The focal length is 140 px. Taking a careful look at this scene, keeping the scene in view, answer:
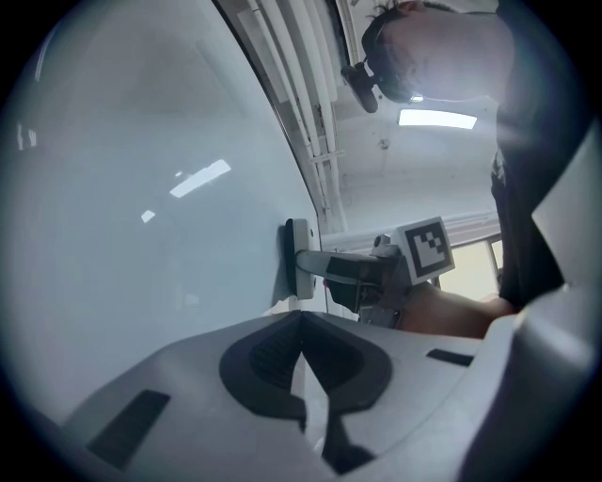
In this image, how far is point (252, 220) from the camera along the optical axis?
0.139 m

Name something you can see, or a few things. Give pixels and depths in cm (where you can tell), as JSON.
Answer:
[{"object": "whiteboard", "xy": [142, 187]}, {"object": "eraser", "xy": [301, 234], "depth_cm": 18.4}]

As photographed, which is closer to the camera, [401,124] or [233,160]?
[233,160]

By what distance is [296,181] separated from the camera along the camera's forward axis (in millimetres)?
373

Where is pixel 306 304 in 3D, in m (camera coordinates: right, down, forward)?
(0.009, 0.127, 0.269)

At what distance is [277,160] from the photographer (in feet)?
0.785

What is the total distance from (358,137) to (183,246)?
2.651 m

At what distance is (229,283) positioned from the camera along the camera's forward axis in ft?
0.313

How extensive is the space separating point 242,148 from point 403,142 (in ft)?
9.742

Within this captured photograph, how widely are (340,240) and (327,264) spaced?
74.06 inches

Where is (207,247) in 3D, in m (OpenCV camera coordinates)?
(-0.061, 0.004, 0.082)

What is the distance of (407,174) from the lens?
95.86 inches

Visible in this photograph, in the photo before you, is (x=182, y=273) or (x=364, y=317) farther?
(x=364, y=317)

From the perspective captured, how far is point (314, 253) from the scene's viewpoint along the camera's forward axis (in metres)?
0.163

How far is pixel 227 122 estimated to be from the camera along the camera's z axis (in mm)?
107

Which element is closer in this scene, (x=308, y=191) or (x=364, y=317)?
(x=364, y=317)

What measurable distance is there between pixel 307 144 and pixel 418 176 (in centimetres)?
268.4

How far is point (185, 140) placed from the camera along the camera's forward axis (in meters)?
0.066
